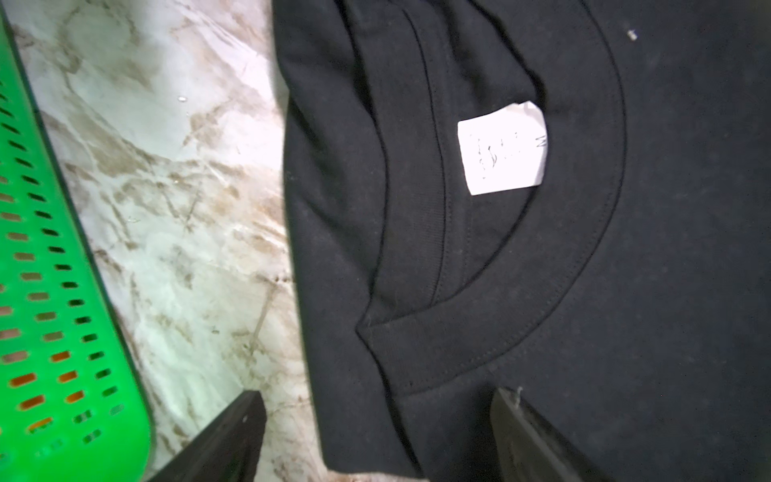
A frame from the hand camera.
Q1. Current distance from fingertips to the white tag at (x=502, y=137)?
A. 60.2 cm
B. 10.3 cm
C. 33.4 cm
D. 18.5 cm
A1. B.

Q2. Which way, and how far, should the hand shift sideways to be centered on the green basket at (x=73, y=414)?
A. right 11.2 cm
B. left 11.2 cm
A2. B.

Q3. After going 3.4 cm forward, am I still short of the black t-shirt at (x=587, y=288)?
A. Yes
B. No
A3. B.

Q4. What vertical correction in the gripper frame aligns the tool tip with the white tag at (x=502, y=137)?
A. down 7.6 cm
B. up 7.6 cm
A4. B.

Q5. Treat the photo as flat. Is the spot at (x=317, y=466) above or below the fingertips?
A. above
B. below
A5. B.

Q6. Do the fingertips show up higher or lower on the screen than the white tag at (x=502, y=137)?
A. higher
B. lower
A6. B.

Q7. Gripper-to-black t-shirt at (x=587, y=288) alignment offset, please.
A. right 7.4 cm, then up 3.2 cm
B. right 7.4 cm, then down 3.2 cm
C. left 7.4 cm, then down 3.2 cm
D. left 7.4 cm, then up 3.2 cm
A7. A.

